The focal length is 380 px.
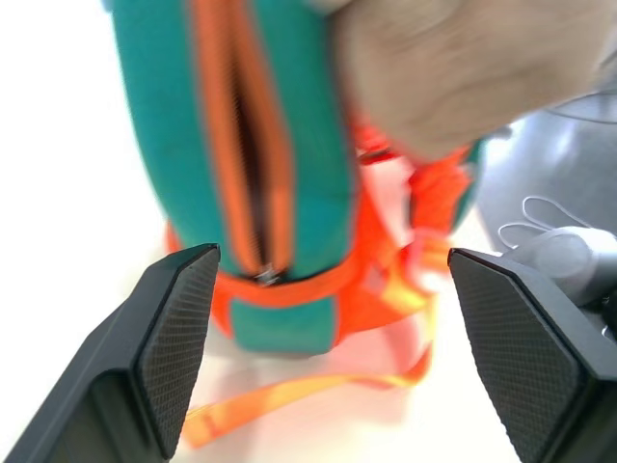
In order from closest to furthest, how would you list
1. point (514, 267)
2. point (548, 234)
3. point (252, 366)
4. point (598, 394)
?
point (598, 394), point (514, 267), point (252, 366), point (548, 234)

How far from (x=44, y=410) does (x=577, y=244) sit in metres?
0.400

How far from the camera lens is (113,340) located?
0.061m

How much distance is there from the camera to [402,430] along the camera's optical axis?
0.196m

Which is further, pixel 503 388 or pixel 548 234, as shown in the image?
pixel 548 234

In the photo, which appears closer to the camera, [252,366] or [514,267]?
[514,267]

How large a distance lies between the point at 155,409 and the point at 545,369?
2.63 inches

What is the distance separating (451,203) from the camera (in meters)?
0.180

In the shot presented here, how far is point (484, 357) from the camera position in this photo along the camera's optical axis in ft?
0.283

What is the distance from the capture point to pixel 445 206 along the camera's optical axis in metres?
0.180

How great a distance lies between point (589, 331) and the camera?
0.064 m

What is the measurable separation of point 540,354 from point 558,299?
12mm

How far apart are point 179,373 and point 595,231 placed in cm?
40.8

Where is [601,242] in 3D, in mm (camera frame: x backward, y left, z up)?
(-337, -263, -9)

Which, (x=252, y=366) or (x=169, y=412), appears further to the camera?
(x=252, y=366)

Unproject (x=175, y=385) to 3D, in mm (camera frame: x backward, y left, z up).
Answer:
(-71, 25, -29)

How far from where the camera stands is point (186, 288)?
7.8 cm

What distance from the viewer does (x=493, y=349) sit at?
0.082 meters

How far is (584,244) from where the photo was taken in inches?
13.20

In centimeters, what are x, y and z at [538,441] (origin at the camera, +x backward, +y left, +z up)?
(-6.7, -4.1, -3.7)

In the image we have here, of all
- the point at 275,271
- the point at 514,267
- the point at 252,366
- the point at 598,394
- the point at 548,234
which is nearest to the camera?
the point at 598,394

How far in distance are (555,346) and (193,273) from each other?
0.070 m
